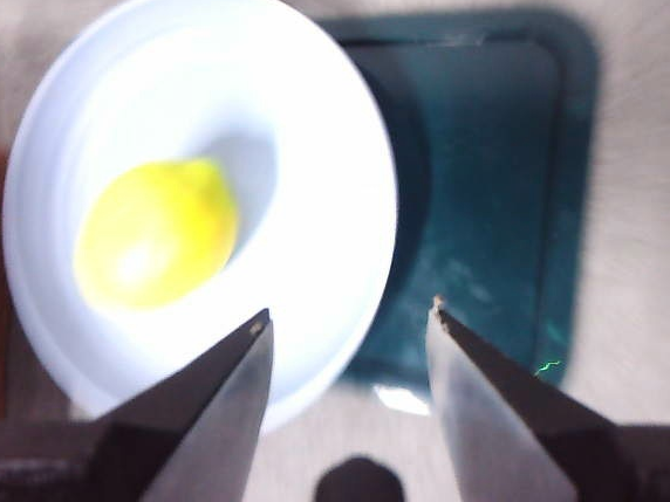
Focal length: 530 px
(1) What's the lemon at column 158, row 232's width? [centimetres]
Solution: 6 centimetres
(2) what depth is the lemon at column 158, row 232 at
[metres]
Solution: 0.20 metres
